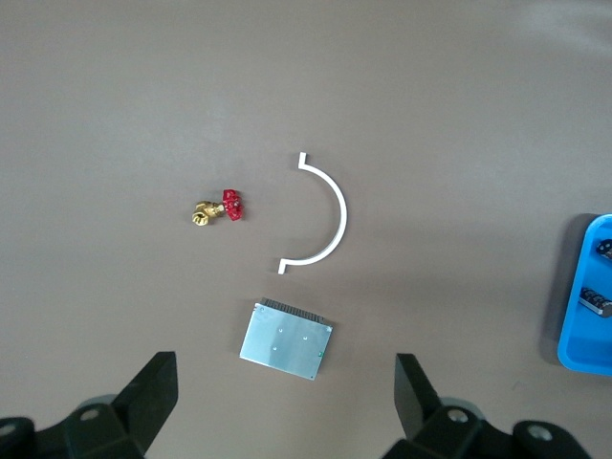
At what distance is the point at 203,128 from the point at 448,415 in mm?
579

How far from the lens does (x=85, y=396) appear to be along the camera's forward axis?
0.66 metres

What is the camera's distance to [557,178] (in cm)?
59.7

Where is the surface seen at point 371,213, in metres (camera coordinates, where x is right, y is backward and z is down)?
(0.103, -0.611, -0.033)

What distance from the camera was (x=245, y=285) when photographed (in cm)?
63.0

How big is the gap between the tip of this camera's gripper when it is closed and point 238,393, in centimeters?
55.1

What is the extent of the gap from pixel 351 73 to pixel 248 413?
23.88 inches

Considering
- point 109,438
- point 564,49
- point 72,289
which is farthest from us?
point 72,289

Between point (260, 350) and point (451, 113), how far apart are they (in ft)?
1.61

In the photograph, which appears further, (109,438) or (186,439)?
(186,439)

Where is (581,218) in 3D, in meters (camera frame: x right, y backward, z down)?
(0.450, -0.605, -0.025)

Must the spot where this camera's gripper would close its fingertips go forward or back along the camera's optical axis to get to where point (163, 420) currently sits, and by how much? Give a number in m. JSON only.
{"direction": "back", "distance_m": 0.028}

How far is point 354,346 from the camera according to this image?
0.64 metres

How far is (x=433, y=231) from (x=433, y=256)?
1.65 inches

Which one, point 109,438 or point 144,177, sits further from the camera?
point 144,177

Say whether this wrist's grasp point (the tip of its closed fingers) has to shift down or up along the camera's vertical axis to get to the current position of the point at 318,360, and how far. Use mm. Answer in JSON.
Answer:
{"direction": "down", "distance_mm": 145}

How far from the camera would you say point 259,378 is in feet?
2.14

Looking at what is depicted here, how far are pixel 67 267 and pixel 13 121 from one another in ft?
0.82

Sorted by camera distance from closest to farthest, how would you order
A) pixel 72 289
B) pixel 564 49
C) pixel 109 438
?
pixel 109 438
pixel 564 49
pixel 72 289

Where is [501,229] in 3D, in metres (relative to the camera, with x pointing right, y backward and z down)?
(0.318, -0.610, -0.008)

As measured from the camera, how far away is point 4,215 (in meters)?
0.62

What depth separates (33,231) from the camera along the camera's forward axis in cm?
62.4

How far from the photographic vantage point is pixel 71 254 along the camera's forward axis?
0.63 metres

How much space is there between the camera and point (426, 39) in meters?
0.57

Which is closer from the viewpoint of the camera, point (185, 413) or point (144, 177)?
point (144, 177)

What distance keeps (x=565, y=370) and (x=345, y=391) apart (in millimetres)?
385

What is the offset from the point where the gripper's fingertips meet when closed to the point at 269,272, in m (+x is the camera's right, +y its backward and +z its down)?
(-0.057, -0.463, 0.003)
